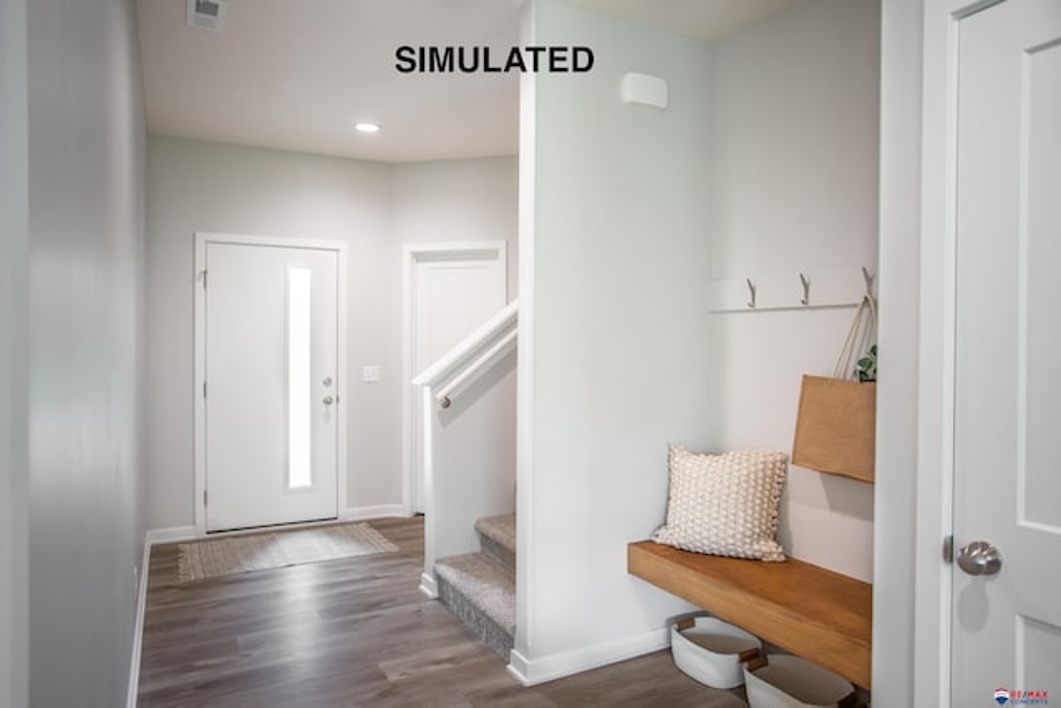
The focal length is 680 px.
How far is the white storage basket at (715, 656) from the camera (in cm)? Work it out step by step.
Edge pixels: (669, 629), (743, 668)
True size ≈ 33.7 cm
Size in pixels = √((743 − 669)² + (668 − 629)²) = 84 px
Distance = focal length × true size / size in pixels = 680 × 33.7 / 84 = 272.8 cm
